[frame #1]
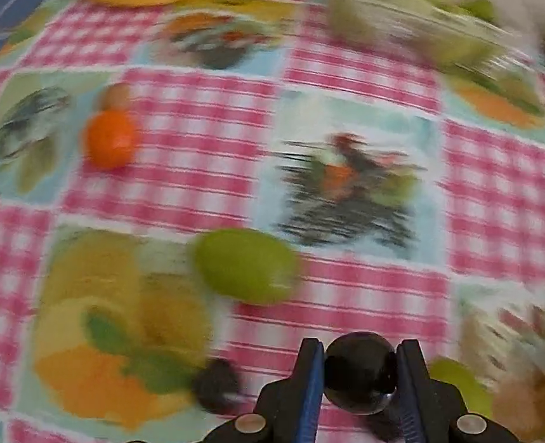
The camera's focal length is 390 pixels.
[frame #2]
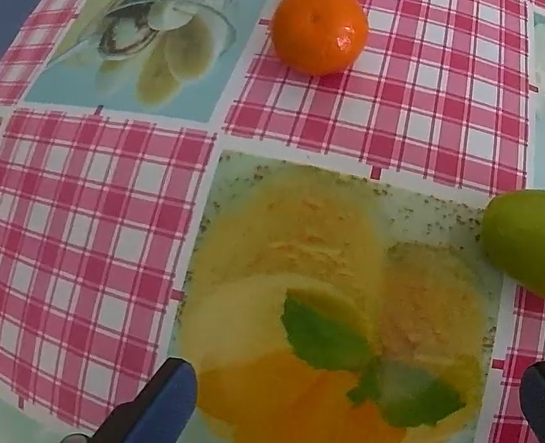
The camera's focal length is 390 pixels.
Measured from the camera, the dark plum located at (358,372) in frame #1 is 0.10 m away.
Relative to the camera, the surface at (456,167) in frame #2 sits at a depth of 0.14 m.
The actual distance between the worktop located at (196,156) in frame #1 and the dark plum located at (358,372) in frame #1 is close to 0.18 m.
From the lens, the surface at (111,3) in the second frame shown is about 0.18 m away.
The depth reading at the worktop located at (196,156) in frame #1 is 0.24 m.
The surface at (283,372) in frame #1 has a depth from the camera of 0.19 m.
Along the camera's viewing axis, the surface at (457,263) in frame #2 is 0.13 m out.
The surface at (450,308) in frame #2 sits 0.12 m from the camera.
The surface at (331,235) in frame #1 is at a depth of 0.22 m.
